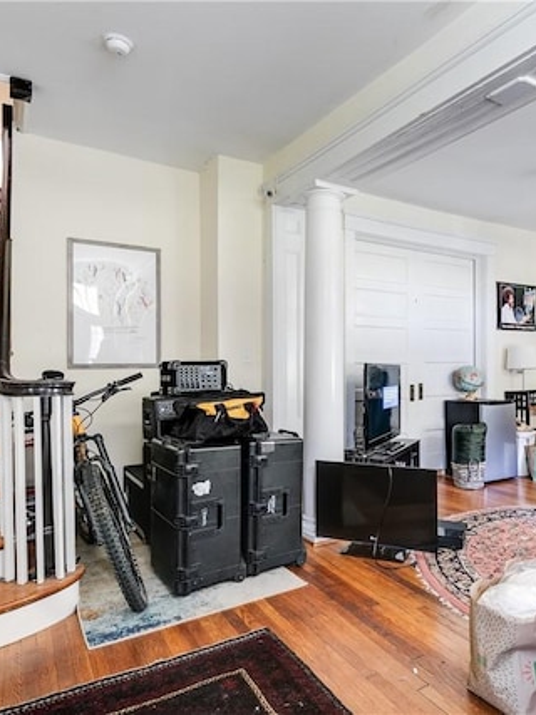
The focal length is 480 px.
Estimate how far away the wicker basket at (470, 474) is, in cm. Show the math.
Edges: (451, 476), (484, 476)
Physical size ≈ 30.9 cm
Size in the image = 484 - 451 = 33 px
Depth = focal length · physical size / size in the image = 480 · 30.9 / 33 = 449.5 cm
